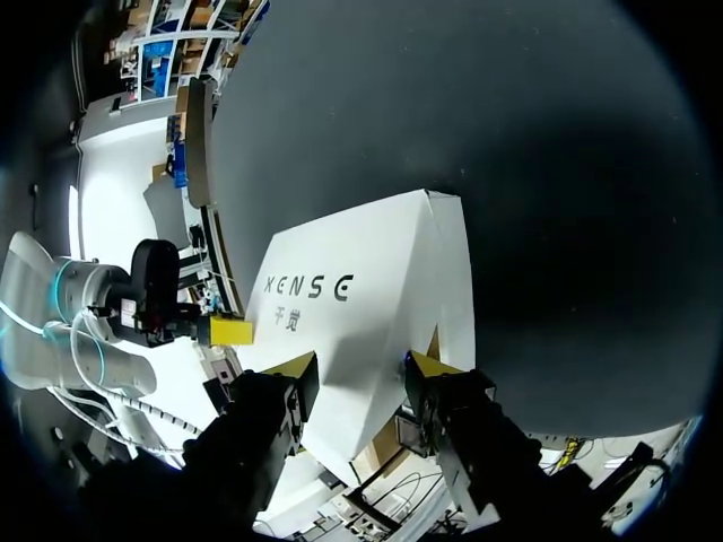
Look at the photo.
Is the spot at pixel <216, 269> more than 70 cm from where the picture was taken? Yes or no?
Answer:
Yes.
Give an estimate of the distance between the spot at pixel <167, 200> and the spot at pixel <211, 230>. Report lengths in centimetres.
Answer:
Roughly 194.8 cm.
Would you say the spot at pixel <508, 207> or the spot at pixel <167, 200> is farther from the camera?
Answer:
The spot at pixel <167, 200>.
the spot at pixel <211, 230> vs the spot at pixel <418, 381>, which is further away
Answer:
The spot at pixel <211, 230>.
